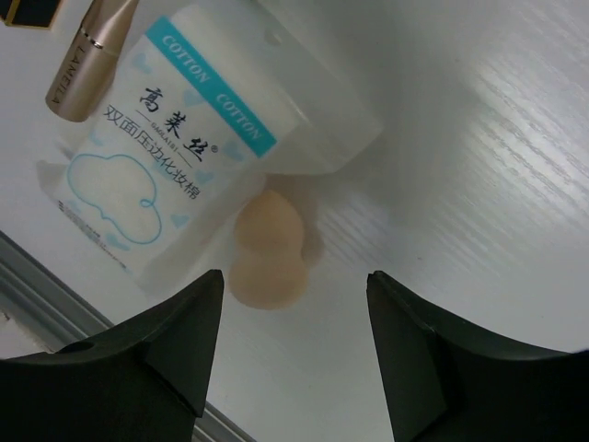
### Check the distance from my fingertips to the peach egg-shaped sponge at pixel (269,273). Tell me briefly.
It measures 0.9 in.

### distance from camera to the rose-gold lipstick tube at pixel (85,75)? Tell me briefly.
Looks like 6.7 in.

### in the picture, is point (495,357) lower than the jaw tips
Yes.

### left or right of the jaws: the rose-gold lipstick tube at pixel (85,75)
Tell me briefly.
Looks like left.

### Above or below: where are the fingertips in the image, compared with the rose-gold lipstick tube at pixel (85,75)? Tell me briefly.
The fingertips appear below the rose-gold lipstick tube at pixel (85,75) in the image.

